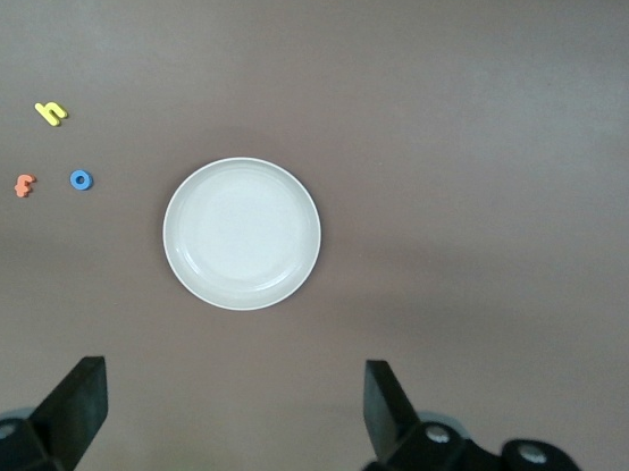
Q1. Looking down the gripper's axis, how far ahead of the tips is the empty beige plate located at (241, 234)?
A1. 0.408 m.

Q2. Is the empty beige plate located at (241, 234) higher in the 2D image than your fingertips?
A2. Yes.

